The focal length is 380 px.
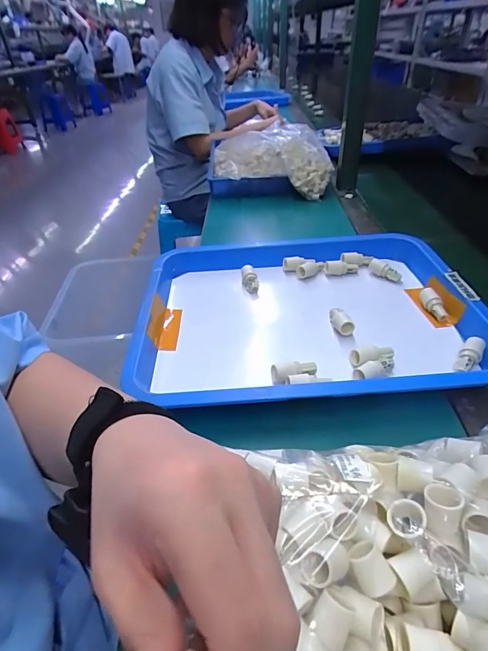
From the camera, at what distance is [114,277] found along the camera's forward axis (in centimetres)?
154.6

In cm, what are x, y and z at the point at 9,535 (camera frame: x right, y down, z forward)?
(-14.4, 12.9, 23.4)

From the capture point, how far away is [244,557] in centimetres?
12.5

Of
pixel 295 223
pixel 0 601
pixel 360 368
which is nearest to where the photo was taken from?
pixel 0 601

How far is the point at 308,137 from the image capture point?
3.133 feet

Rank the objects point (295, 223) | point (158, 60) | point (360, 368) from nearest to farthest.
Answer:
point (360, 368), point (295, 223), point (158, 60)

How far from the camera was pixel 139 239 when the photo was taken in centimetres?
256.2

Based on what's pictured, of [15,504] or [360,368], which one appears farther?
[360,368]

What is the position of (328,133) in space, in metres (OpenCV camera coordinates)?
(0.285, -0.646, 1.282)

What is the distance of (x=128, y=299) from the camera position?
155.8 cm

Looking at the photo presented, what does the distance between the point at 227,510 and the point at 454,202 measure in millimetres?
1121

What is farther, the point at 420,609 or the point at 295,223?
the point at 295,223

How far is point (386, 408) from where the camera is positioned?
407 mm

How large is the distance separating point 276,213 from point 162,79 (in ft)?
2.784

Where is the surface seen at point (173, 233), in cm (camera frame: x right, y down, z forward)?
(-27.4, -35.8, 148.3)

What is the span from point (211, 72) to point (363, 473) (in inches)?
63.95

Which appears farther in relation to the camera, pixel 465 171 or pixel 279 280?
pixel 465 171

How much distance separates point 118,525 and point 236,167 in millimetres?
894

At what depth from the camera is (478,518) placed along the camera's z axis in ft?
0.789

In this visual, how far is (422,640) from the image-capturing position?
8.23 inches

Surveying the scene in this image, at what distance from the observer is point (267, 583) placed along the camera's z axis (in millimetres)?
126

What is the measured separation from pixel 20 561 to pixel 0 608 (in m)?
0.025

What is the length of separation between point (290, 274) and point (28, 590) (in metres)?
0.505
